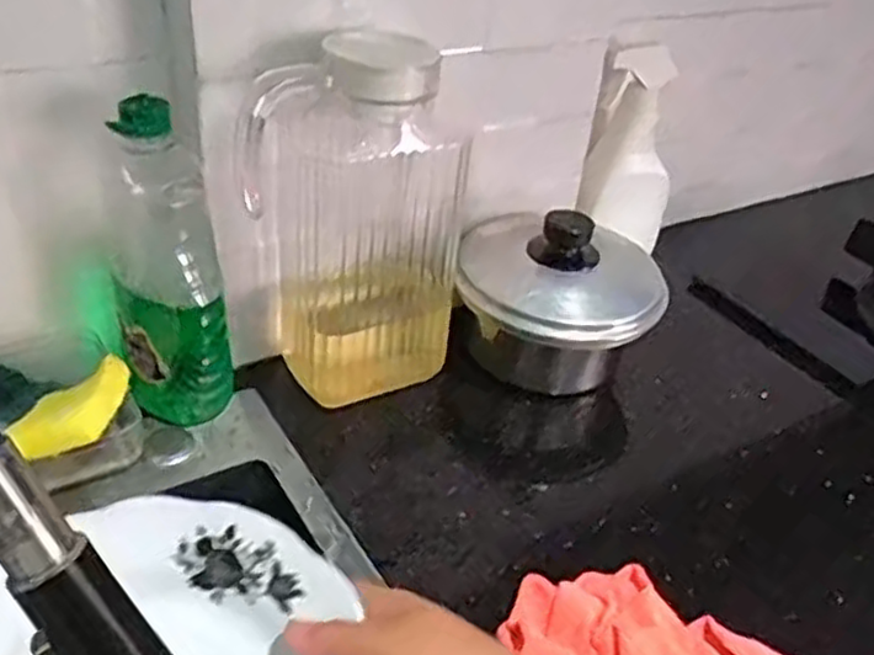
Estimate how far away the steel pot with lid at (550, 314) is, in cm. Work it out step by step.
Opposite edges: (458, 293), (670, 293)
Physical span ≈ 17.1 cm
Span in the image = 670 - 458 = 212 px
Focal length ≈ 850 px
Distance from the camera = focal length × physical span / span in the image = 850 × 17.1 / 212 = 68.6 cm
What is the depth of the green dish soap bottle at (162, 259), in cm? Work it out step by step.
Opposite edges: (141, 92), (186, 426)
Physical span ≈ 22.7 cm
Span in the image = √((186 - 141)² + (426 - 92)²) = 337 px
Distance from the camera = focal length × physical span / span in the image = 850 × 22.7 / 337 = 57.3 cm
